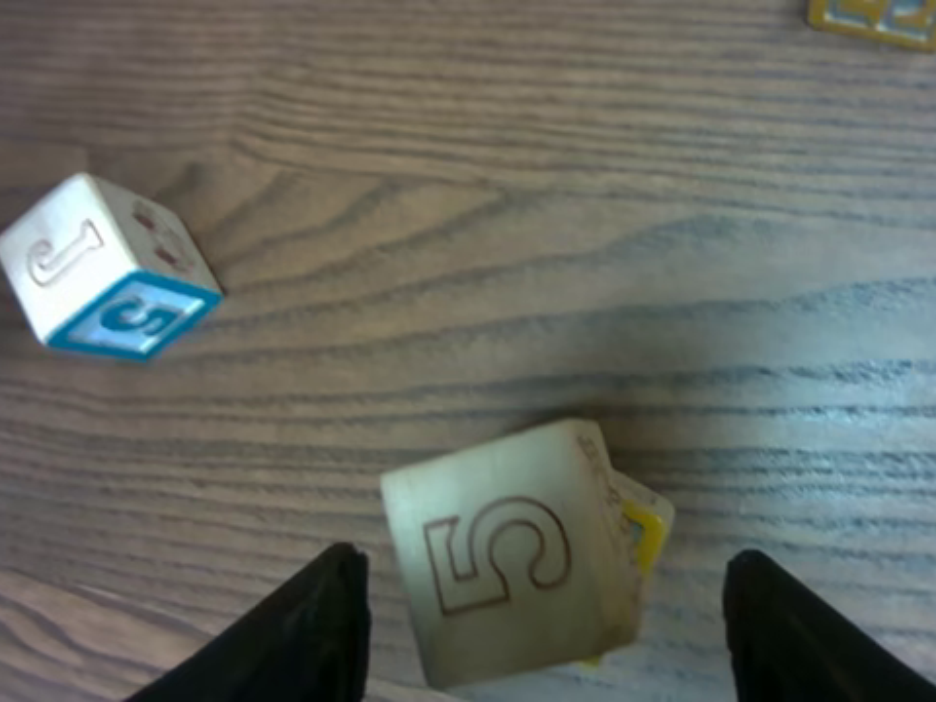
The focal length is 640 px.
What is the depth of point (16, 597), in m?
0.171
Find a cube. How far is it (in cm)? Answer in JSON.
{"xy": [106, 270], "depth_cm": 14.2}
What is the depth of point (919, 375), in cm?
13.3
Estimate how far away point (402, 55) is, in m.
0.170
